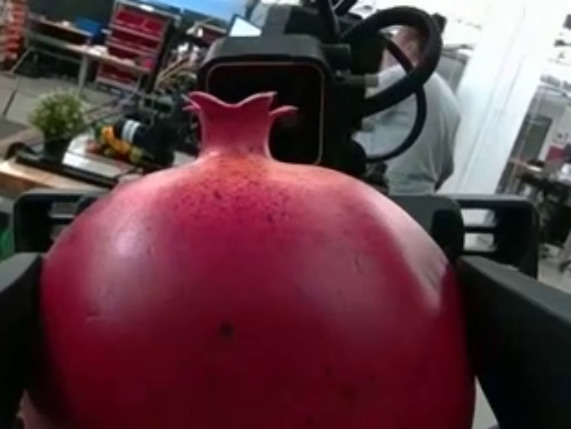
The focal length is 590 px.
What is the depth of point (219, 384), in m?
0.080
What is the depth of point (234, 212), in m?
0.090
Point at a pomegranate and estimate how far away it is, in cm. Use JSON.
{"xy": [254, 378], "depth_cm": 8.0}
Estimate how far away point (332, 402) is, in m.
0.080
